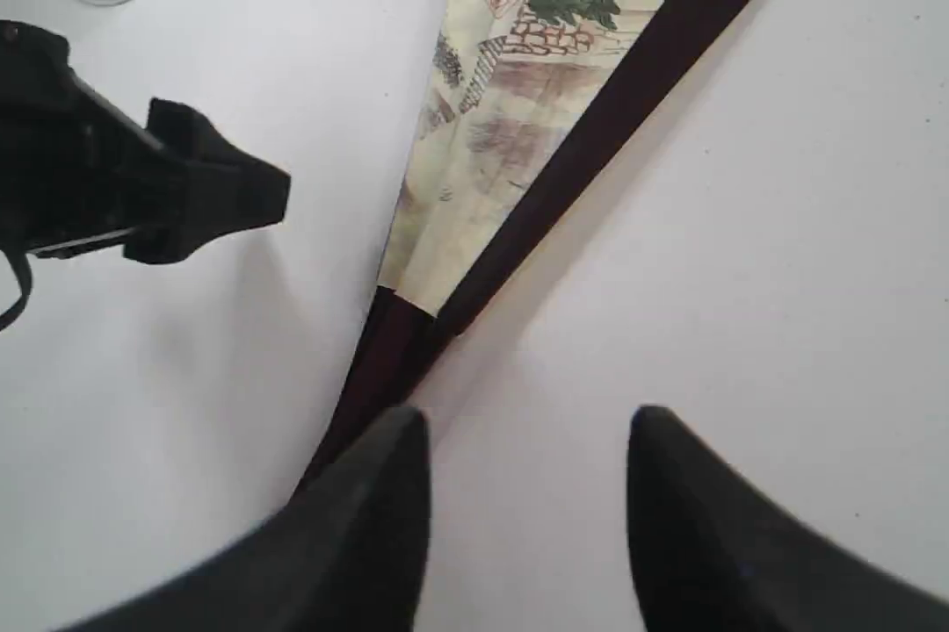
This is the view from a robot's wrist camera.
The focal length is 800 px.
Depth aside, aligning with the fan paper at column 489, row 149 needs a move of 1.4 cm left and 0.7 cm up.
Looking through the camera, the fan paper at column 489, row 149 is about 32.3 cm away.
